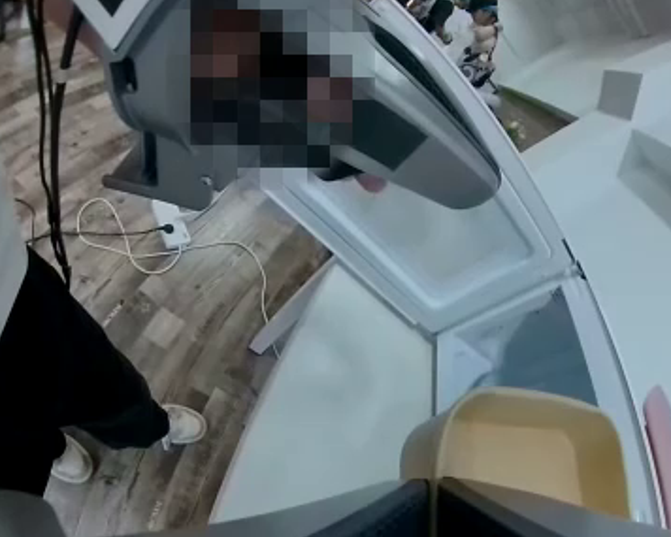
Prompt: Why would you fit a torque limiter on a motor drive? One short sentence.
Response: It slips or disengages under overload so the drive parts don't get damaged.

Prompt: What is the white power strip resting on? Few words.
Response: The wood-look floor

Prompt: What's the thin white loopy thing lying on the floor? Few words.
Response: A cable

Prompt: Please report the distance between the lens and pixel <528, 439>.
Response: Approximately 11.2cm.

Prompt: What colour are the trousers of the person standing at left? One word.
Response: Black

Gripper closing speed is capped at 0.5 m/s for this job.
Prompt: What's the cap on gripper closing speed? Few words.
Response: 0.5 m/s

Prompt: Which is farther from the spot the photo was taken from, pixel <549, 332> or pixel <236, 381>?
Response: Pixel <236, 381>.

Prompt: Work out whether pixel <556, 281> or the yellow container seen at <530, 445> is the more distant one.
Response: Pixel <556, 281>.

